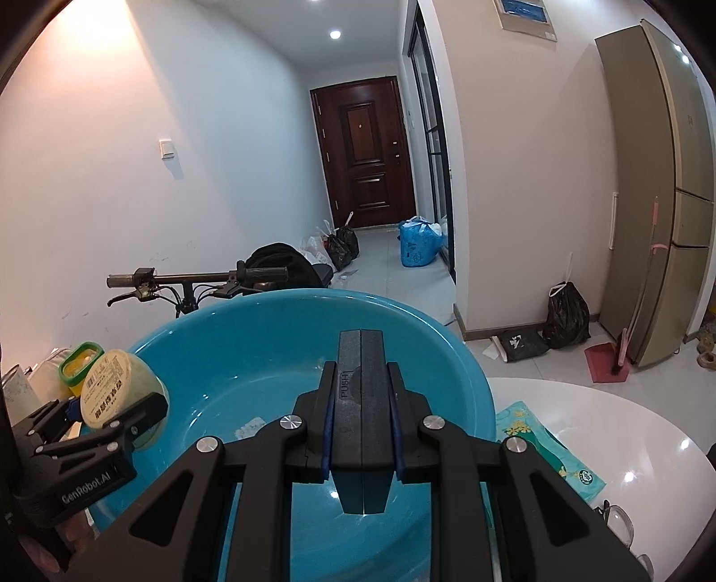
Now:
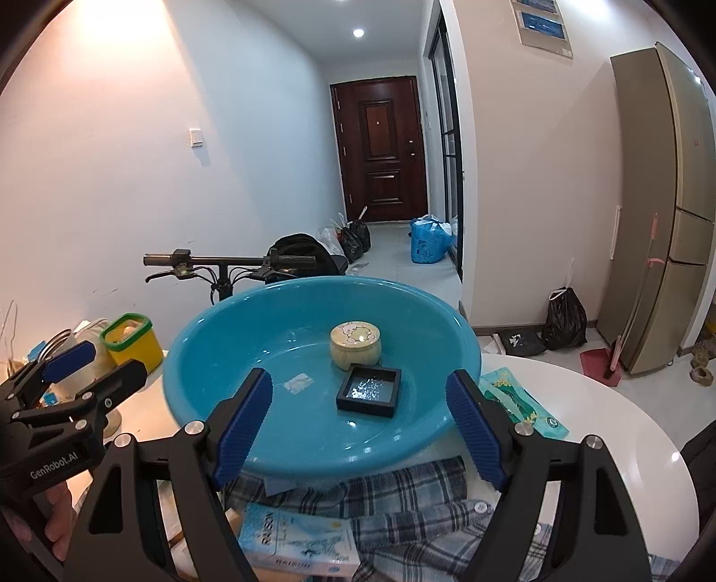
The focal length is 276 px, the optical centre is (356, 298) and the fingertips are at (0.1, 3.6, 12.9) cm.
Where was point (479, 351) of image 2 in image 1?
[486, 382]
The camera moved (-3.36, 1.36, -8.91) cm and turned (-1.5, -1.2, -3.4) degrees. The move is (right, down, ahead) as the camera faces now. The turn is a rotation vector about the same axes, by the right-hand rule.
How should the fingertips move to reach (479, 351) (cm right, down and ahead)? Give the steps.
In image 1: (486, 382)
Lens distortion: too large to triangulate
Depth by eye ~ 24.8 cm
Right of the camera ~ 12.0 cm
Down from the camera ~ 5.1 cm
Offset = (right, down, depth) - fingertips = (12.0, 5.1, 24.8) - (0.1, 3.6, 12.9) = (11.9, 1.5, 11.9) cm
Between the fingers? no
